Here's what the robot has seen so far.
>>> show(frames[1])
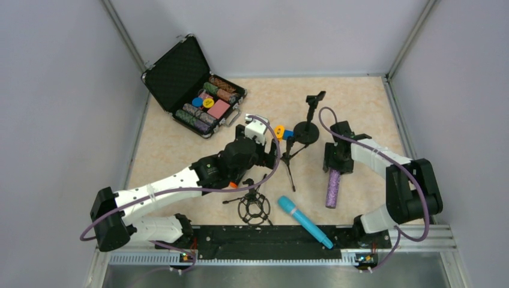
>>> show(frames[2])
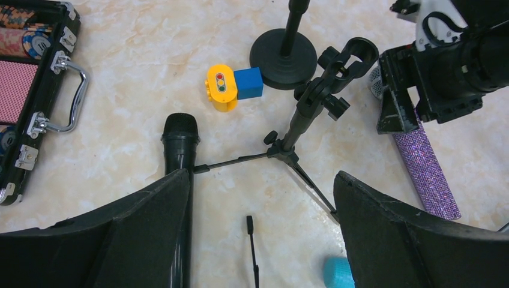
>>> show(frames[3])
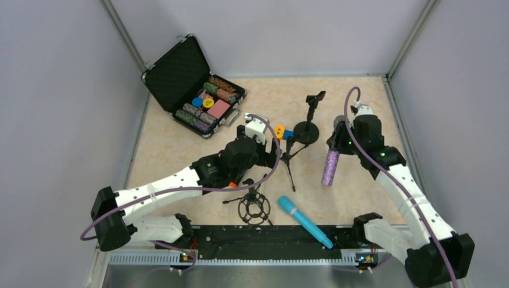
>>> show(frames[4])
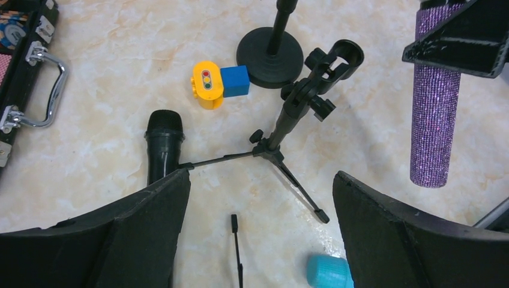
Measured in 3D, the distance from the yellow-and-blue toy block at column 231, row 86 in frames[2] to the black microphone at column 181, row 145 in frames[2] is 11 cm.
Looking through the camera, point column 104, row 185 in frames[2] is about 34 cm away.
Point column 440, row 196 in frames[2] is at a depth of 34 cm.
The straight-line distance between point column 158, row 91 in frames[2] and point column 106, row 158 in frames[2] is 12 cm.
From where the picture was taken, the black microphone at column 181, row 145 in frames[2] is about 32 cm away.
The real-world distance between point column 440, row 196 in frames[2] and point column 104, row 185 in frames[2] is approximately 45 cm.
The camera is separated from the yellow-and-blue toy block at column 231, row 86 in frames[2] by 37 cm.
